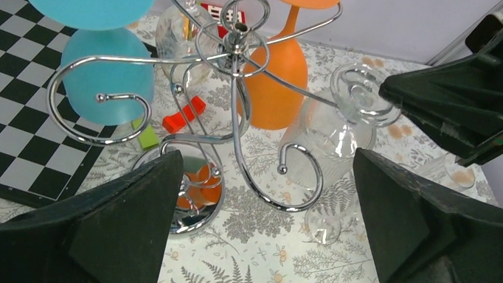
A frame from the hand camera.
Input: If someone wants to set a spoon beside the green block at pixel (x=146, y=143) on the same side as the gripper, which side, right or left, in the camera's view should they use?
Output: Right
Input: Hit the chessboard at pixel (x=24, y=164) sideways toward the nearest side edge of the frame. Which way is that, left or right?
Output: Left
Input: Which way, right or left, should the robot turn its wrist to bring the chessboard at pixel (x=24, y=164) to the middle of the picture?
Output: Left
